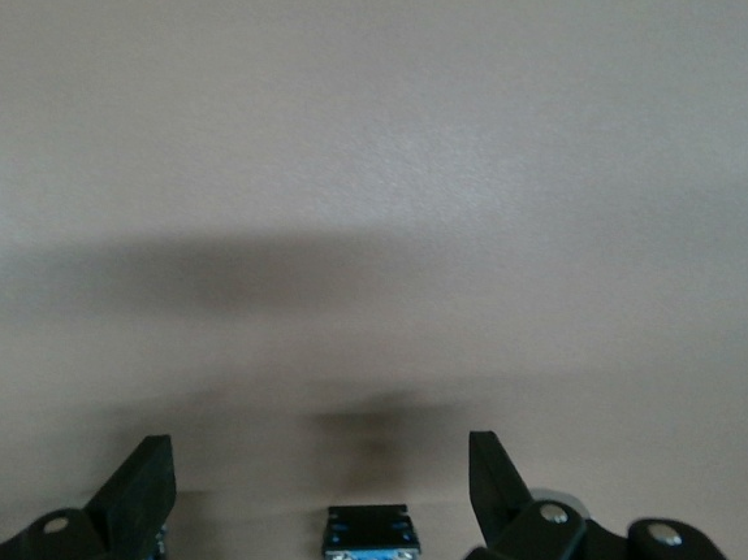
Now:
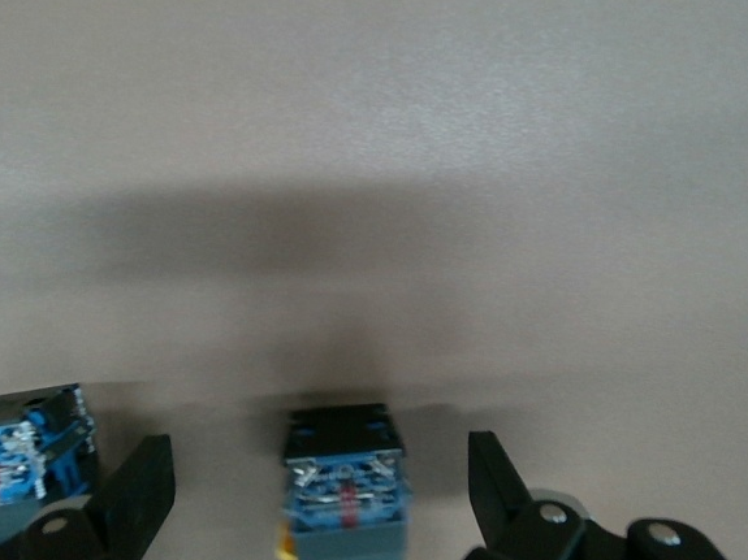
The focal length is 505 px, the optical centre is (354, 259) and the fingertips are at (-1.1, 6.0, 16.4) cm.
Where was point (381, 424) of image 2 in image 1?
[403, 524]
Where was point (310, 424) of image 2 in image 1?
[344, 520]
